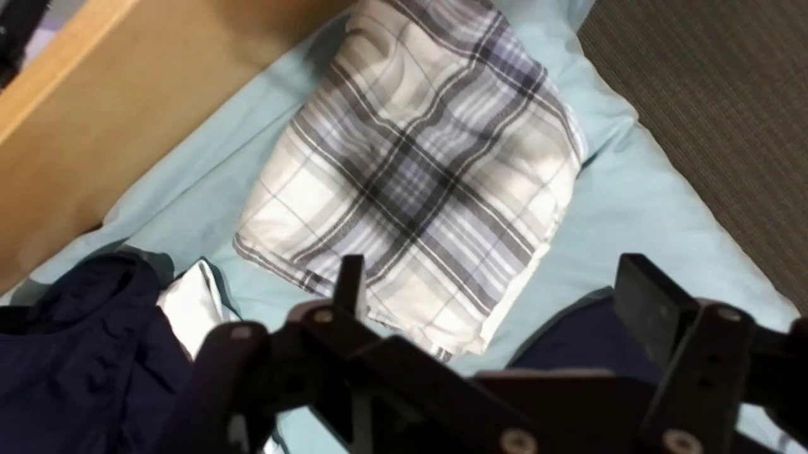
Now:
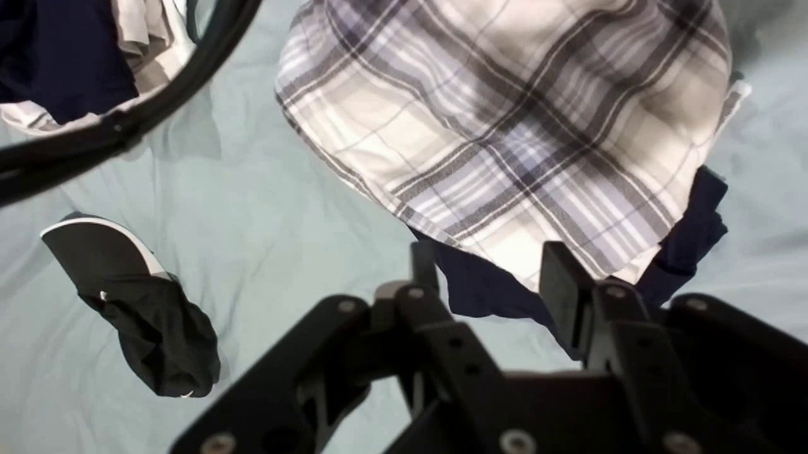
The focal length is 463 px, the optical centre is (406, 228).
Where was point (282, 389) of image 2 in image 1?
on the gripper
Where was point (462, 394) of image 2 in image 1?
on the gripper
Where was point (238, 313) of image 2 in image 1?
out of view
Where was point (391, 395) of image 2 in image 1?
out of view
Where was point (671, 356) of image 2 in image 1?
on the gripper
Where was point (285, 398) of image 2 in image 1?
on the gripper
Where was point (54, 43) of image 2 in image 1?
out of view
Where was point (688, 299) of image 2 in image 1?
on the gripper
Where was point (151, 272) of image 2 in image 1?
out of view
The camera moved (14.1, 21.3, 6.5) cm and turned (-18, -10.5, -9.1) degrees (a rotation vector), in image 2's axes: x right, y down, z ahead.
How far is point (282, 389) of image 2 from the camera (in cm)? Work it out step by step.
Match in image 1: it moves with the camera, so can't triangulate
Estimated depth ≈ 8.9 cm
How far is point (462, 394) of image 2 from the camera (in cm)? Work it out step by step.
Match in image 1: it moves with the camera, so can't triangulate
Estimated depth ≈ 8.1 cm
